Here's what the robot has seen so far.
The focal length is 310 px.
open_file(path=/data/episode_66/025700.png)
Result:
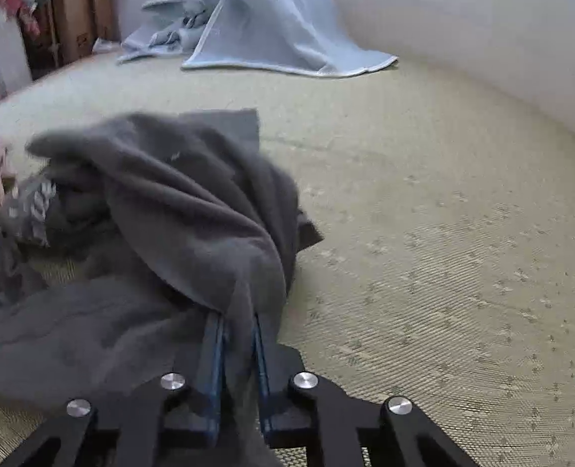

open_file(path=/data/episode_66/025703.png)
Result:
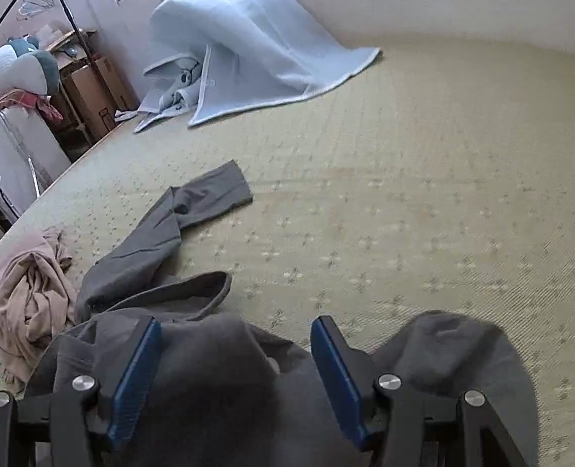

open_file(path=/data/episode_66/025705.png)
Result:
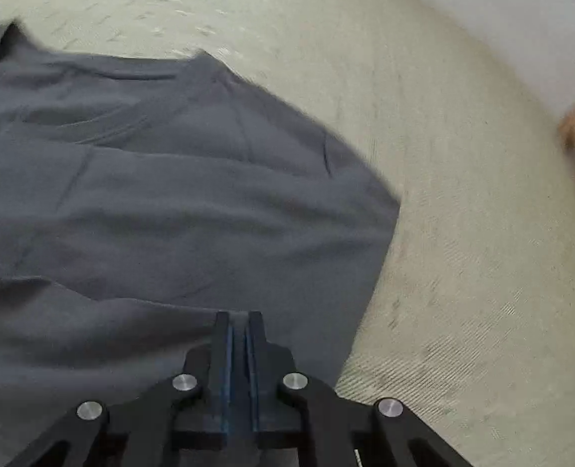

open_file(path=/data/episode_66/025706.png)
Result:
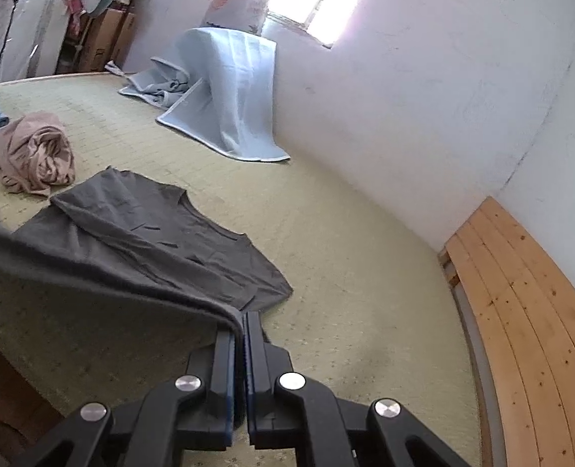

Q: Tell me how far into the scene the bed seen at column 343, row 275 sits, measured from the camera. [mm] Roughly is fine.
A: It's roughly 849mm from the lens.
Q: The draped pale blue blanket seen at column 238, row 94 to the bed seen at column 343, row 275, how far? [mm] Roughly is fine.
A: Somewhere around 804mm.
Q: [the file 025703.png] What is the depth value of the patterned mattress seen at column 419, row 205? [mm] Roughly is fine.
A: The patterned mattress seen at column 419, row 205 sits about 316mm away.
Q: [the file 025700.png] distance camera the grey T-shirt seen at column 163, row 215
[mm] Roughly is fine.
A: The camera is 148mm from the grey T-shirt seen at column 163, row 215.
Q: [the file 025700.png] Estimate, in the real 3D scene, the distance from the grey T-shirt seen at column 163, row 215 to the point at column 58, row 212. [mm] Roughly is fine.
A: The distance is about 86mm.
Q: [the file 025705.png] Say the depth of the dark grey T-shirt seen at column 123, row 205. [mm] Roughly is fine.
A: The dark grey T-shirt seen at column 123, row 205 sits about 136mm away.
